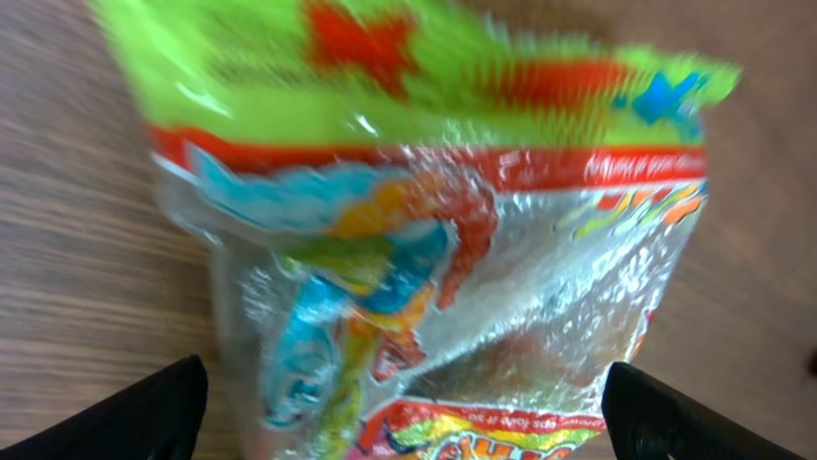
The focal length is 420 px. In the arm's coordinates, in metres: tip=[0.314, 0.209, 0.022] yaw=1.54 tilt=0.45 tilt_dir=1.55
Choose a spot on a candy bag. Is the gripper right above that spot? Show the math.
Candy bag: at (432, 174)
Spot straight below the gripper: (354, 303)
Offset right in the image ~ 0.016 m
Offset up in the image ~ 0.042 m
Image right, in the arm's axes = (cos(yaw), sin(yaw)) = (cos(1.54), sin(1.54)) = (0.031, 1.000)
Image up, in the arm's axes = (-sin(yaw), cos(yaw)) = (-1.000, 0.031)
Move = offset right * image right + offset up * image up = 0.016 * (0.031, 1.000) + 0.042 * (-1.000, 0.031) = (-0.042, 0.017) m
Goal = tip + move = (0.314, 0.209) + (-0.042, 0.017) = (0.272, 0.226) m
Distance to move = sqrt((-0.042)**2 + 0.017**2) = 0.045 m
Lined up (within 0.02 m)? 0.045 >= 0.02, so no
